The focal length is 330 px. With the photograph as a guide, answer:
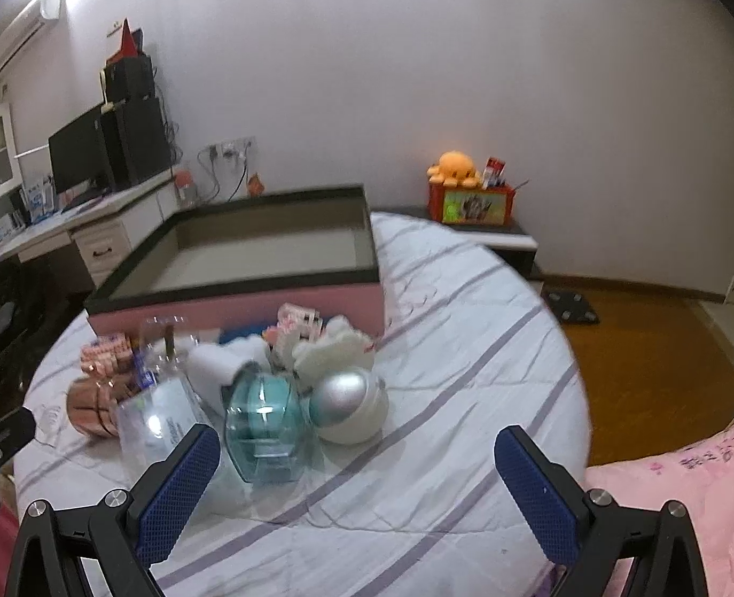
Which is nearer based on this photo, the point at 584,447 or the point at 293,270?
the point at 584,447

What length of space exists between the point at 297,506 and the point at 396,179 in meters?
1.394

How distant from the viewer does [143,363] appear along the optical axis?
0.710ft

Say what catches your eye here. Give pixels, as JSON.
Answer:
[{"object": "teal clear bottle", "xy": [265, 424]}]

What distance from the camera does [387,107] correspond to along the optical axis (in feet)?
3.942

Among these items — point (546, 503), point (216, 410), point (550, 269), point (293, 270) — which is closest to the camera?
point (546, 503)

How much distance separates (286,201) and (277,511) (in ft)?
1.255

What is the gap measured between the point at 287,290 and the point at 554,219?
160.0 cm

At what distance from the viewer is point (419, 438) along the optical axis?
0.592 feet

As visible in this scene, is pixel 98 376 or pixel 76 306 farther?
pixel 76 306

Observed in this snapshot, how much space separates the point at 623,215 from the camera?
1358 mm

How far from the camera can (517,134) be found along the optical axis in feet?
4.018

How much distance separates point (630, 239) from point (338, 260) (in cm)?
190.0

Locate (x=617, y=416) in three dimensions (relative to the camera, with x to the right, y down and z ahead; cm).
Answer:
(96.3, 40.9, 92.4)

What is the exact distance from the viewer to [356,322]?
0.257 m

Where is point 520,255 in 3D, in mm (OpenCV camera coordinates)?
(582, -176, 1159)

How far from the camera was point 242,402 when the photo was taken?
15.9cm

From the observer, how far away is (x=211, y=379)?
0.586ft
